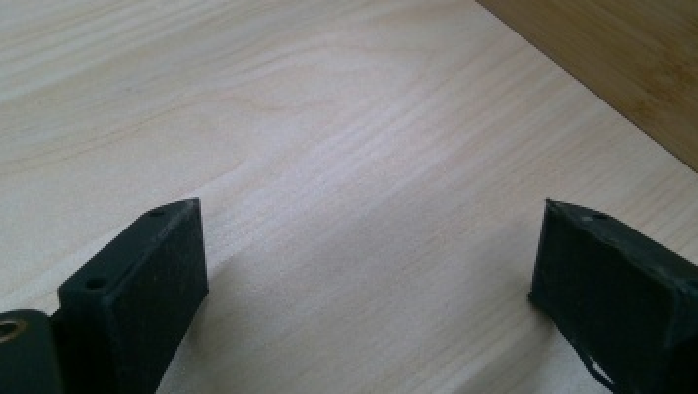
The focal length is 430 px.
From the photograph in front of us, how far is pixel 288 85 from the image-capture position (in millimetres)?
135

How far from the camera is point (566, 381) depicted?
9.7 centimetres

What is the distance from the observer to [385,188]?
0.12 m

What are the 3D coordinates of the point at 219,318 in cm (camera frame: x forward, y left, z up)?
(10.0, 3.1, -2.9)

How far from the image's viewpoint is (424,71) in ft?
0.46

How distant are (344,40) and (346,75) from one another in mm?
16

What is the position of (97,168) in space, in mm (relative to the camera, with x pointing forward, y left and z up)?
(118, 71, 8)

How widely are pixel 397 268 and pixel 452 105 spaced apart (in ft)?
0.18

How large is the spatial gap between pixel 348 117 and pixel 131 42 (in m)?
0.08

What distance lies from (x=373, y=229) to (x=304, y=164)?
0.090ft

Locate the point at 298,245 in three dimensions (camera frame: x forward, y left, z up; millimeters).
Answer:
(110, 13, -12)

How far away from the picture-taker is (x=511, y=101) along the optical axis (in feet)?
0.44

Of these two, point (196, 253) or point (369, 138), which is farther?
point (369, 138)

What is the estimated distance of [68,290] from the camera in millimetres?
56

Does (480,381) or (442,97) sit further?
(442,97)

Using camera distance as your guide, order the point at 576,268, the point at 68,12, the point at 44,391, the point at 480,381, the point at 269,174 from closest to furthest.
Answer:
the point at 44,391, the point at 576,268, the point at 480,381, the point at 269,174, the point at 68,12

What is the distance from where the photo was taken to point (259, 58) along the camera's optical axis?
14.0cm

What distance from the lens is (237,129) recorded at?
12.6 centimetres

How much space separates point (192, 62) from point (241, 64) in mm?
16

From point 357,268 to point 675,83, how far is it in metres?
0.10

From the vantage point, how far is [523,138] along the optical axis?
0.13 meters

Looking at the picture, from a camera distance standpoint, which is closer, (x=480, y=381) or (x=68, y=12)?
(x=480, y=381)

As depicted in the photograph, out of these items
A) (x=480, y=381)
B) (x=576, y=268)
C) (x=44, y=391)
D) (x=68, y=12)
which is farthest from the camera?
(x=68, y=12)
